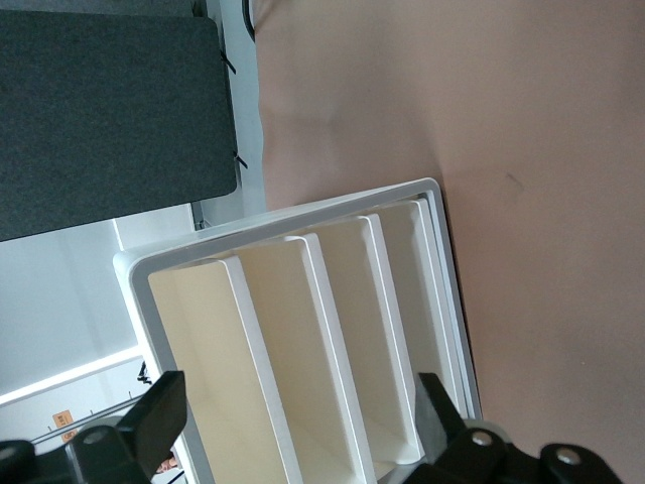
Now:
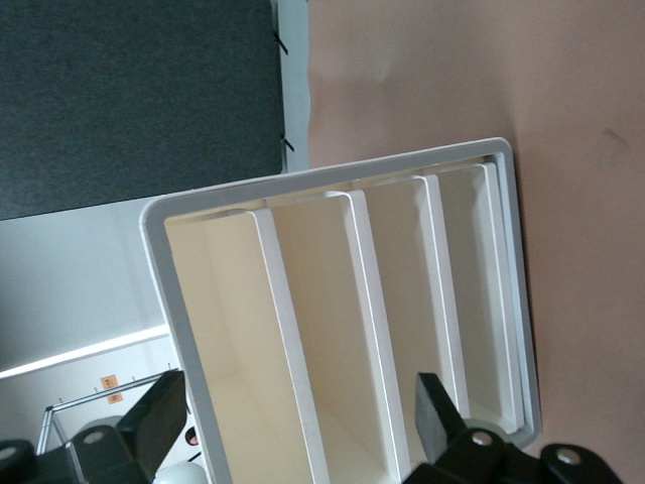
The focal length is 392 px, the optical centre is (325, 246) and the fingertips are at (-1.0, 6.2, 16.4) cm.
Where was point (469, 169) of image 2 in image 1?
[405, 205]
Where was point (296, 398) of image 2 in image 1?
[270, 417]
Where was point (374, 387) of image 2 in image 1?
[337, 400]
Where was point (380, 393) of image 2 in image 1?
[342, 405]
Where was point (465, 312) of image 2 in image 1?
[410, 326]
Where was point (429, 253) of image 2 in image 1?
[377, 280]
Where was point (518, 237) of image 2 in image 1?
[450, 259]
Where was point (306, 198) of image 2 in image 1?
[268, 242]
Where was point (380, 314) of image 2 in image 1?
[337, 336]
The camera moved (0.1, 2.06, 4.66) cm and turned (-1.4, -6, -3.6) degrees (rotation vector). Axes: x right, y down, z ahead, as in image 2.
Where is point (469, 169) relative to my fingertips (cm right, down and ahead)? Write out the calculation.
Same point in image 1: (405, 205)
Lens distortion: small
Corrected for the turn = (405, 205) rotated by (1.4, 6, 3.6) degrees = (452, 201)
Parallax in y = 201 - 169 = 32 px
Pixels from centre = 201 - 246 = -45 px
Depth = (focal length * move down - pixels from centre * move ahead) / parallax = (392 * 2.06 - (-45) * 4.66) / 32 = (807.52 - (-209.7)) / 32 = 1017.22 / 32 = 31.8 cm
Right of the camera = (x - centre x) * depth / focal length = (469 - 325) * 31.8 / 392 = 11.7 cm
Down from the camera = (y - centre y) * depth / focal length = (169 - 246) * 31.8 / 392 = -6.2 cm
From the fingertips = (right, down, depth) - fingertips = (11.7, -6.2, 31.8) - (-1.0, 6.2, 16.4) = (12.7, -12.4, 15.4) cm
Would closing now pinch that exact spot? no
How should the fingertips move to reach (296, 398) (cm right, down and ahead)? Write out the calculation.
Same point in image 1: (270, 417)
Lens distortion: small
Corrected for the turn = (270, 417) rotated by (1.4, 6, 3.6) degrees = (302, 402)
Parallax in x = 302 - 296 = 6 px, too small to triangulate
Depth by eye: about 26.8 cm
Right of the camera = (x - centre x) * depth / focal length = (296 - 325) * 26.8 / 392 = -2.0 cm
Down from the camera = (y - centre y) * depth / focal length = (398 - 246) * 26.8 / 392 = 10.4 cm
From the fingertips = (right, down, depth) - fingertips = (-2.0, 10.4, 26.8) - (-1.0, 6.2, 16.4) = (-1.0, 4.2, 10.4) cm
Would closing now pinch that exact spot? no
